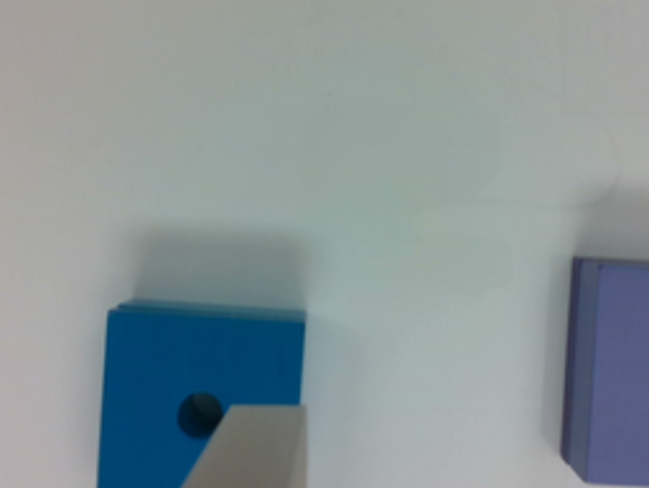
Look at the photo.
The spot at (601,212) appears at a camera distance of 12 inches.
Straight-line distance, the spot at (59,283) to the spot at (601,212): 8 inches.
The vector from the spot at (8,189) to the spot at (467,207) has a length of 7 inches.
